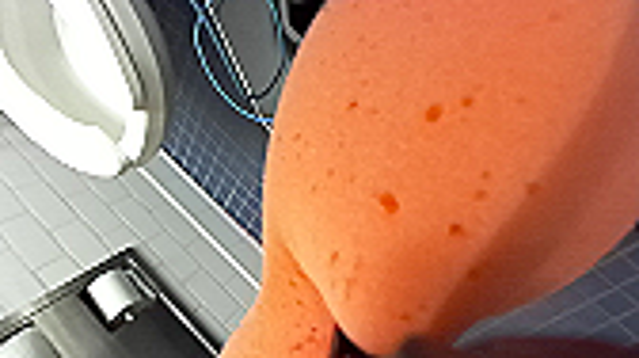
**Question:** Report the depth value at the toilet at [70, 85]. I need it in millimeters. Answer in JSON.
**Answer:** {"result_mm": 672}

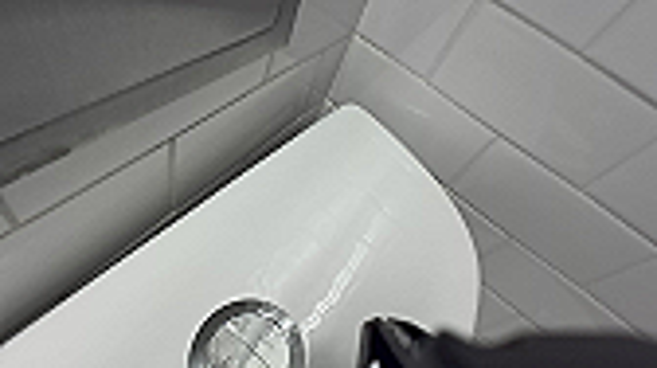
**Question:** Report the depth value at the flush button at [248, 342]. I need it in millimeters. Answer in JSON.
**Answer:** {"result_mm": 198}

